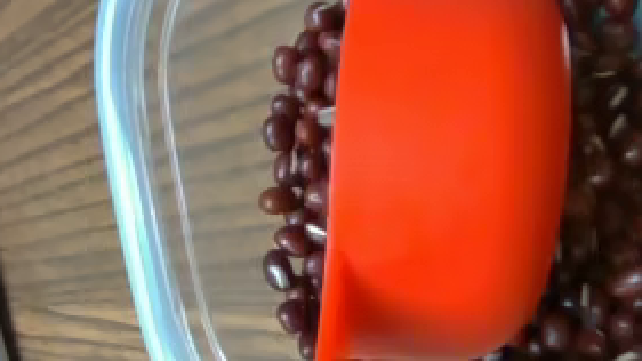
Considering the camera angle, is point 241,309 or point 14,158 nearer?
point 241,309

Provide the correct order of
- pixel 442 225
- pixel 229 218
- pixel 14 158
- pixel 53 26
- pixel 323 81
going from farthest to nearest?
1. pixel 14 158
2. pixel 53 26
3. pixel 229 218
4. pixel 323 81
5. pixel 442 225

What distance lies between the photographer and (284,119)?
16.0cm

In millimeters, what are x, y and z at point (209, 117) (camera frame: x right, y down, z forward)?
(-34, -19, 231)

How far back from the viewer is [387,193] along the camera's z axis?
9.6 centimetres

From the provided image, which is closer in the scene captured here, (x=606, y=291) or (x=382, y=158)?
(x=382, y=158)

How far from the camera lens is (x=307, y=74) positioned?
158mm

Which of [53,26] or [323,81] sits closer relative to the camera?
[323,81]

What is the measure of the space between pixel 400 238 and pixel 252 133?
0.130 m

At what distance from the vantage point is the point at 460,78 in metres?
0.098

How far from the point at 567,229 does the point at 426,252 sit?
0.173 feet

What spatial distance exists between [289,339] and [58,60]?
0.438 feet

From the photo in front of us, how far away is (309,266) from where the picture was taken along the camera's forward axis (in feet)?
0.512

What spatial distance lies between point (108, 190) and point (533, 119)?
19.5cm

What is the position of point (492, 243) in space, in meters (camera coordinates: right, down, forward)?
(0.023, 0.008, 0.097)

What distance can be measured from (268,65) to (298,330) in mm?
88

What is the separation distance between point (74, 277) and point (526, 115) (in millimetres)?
225

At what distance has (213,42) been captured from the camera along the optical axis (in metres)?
0.226

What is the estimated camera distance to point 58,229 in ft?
0.933

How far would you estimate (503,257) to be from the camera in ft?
0.320

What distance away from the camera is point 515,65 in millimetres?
99

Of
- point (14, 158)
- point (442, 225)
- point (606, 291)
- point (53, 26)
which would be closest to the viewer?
point (442, 225)

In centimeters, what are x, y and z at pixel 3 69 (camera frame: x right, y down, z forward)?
(-12.2, -4.2, 29.3)
